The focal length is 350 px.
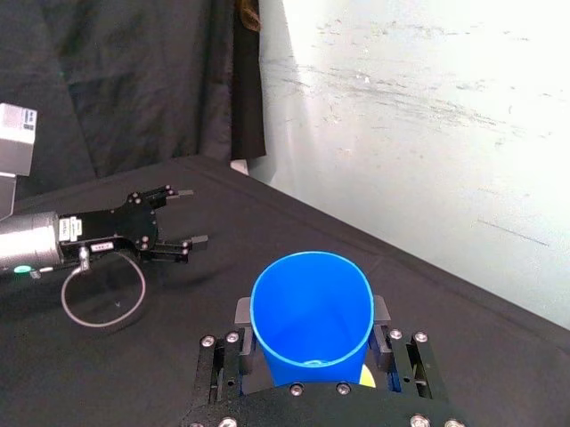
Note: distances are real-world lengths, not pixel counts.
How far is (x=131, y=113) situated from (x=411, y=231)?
0.683 meters

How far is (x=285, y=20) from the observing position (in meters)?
0.893

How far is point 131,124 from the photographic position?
757 millimetres

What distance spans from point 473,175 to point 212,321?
0.555m

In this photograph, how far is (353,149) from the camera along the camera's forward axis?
875 millimetres

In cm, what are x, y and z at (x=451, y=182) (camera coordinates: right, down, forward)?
(33.2, -7.4, 71.0)

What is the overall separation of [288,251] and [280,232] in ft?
0.173

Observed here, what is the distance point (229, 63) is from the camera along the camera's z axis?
85.3 cm

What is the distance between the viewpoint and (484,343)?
38.1 cm

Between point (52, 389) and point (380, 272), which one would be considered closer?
point (52, 389)

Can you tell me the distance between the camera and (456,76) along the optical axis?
24.98 inches

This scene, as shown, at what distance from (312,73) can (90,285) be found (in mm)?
704

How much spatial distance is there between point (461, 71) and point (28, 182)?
2.768 feet

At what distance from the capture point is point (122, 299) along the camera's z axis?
0.442 metres

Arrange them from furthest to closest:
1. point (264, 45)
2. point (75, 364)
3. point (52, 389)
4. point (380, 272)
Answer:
point (264, 45), point (380, 272), point (75, 364), point (52, 389)

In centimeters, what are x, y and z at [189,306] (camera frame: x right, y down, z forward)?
(-12.3, 10.8, 43.2)

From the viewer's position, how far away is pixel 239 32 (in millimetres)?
864

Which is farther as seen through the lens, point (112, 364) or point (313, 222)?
point (313, 222)

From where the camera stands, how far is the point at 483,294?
44.7cm

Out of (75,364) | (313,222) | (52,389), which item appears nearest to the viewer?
(52,389)

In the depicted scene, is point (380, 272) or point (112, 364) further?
point (380, 272)

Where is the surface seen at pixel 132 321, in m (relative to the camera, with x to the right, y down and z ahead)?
(-0.184, 0.121, 0.411)

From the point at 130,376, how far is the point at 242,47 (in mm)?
804
